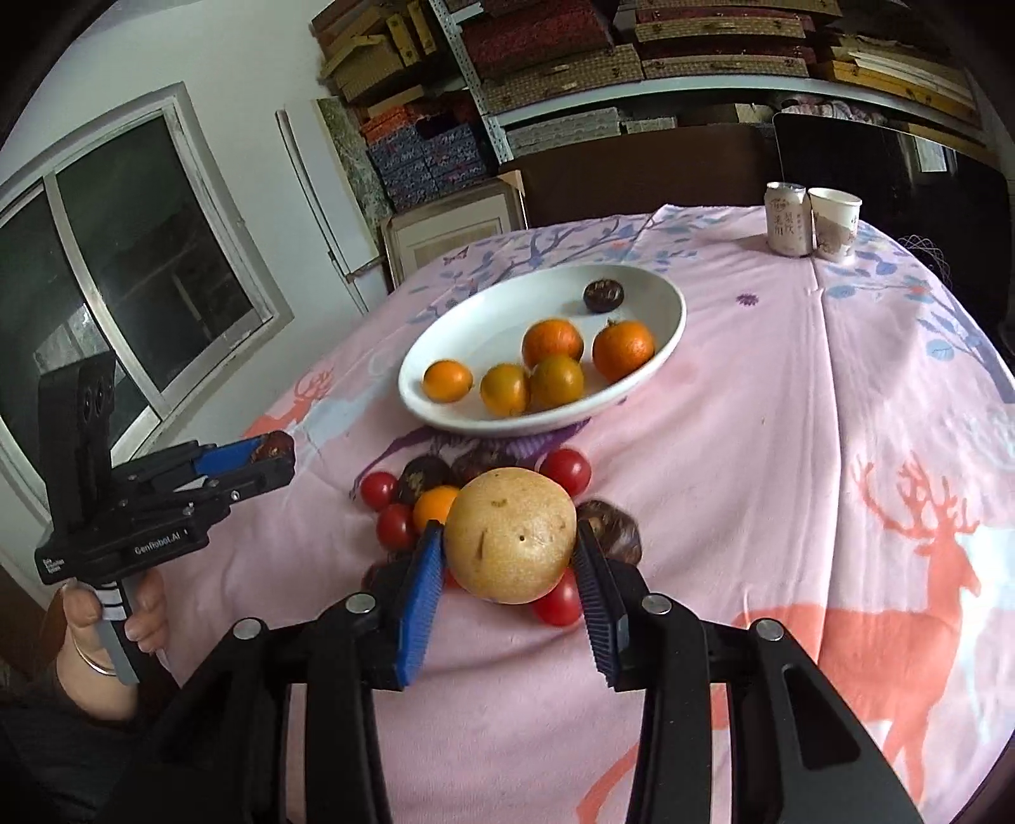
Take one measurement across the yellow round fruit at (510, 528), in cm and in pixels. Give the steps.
True span ≈ 4.4 cm
Edges: (491, 601), (527, 469)
Apparent span = √((527 − 491)² + (601 − 469)²) = 137 px
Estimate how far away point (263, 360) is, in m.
1.156
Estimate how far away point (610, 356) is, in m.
0.256
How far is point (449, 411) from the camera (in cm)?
31.4
